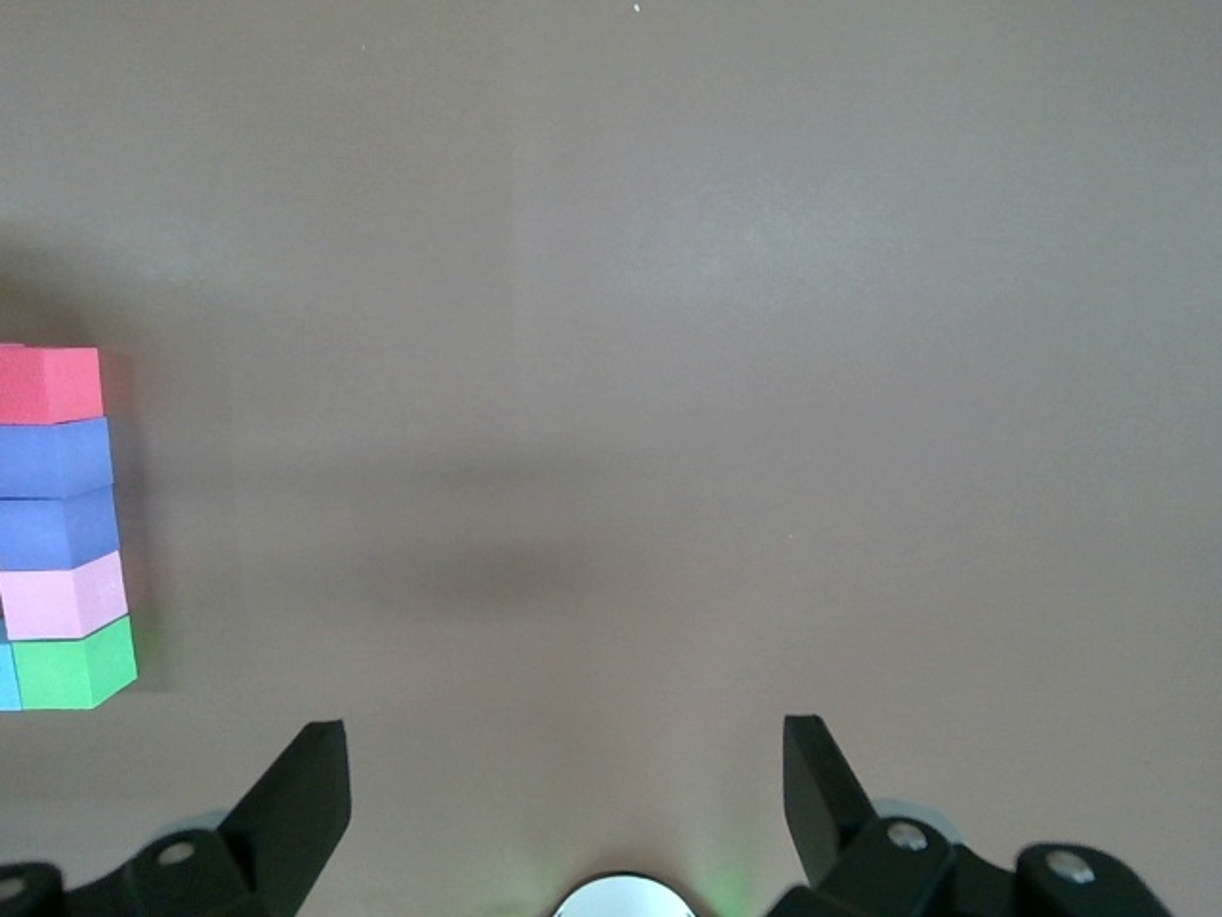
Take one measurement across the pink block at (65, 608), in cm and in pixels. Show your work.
Real span ~ 5.7 cm
Edge pixels: (59, 571), (70, 637)
Span in pixels = sqrt((70 - 59)**2 + (637 - 571)**2) = 67 px
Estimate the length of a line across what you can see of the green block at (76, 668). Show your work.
Real span ~ 6.0 cm
Edge pixels: (70, 641), (86, 708)
Span in pixels = sqrt((86 - 70)**2 + (708 - 641)**2) = 69 px
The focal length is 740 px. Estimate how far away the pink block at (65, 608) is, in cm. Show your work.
Depth = focal length * real span / span in pixels = 740 * 5.7 / 67 = 63.0 cm
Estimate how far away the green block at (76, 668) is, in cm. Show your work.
Depth = focal length * real span / span in pixels = 740 * 6.0 / 69 = 64.3 cm
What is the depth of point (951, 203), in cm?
60.4
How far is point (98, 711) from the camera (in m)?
0.69
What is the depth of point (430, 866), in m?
0.71
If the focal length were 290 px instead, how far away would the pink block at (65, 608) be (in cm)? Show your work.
Depth = focal length * real span / span in pixels = 290 * 5.7 / 67 = 24.7 cm
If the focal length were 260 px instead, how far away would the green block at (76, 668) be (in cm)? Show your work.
Depth = focal length * real span / span in pixels = 260 * 6.0 / 69 = 22.6 cm
